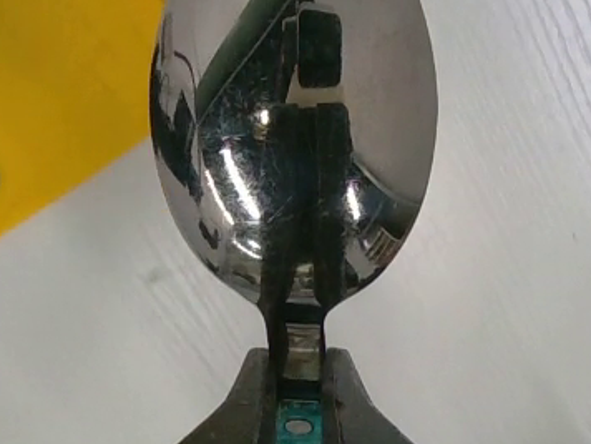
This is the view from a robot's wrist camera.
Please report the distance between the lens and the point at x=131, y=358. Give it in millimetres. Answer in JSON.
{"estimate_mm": 336}
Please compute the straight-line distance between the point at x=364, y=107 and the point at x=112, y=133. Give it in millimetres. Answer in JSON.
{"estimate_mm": 195}
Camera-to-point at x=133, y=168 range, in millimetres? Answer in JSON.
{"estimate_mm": 296}
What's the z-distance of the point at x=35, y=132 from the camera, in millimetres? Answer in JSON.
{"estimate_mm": 297}
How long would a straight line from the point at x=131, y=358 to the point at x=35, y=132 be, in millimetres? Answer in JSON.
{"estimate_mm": 121}
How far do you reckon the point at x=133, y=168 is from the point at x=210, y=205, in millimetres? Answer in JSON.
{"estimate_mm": 181}
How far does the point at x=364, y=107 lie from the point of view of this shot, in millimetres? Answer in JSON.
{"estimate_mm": 120}
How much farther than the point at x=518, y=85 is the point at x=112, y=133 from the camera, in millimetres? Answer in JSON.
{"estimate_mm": 38}
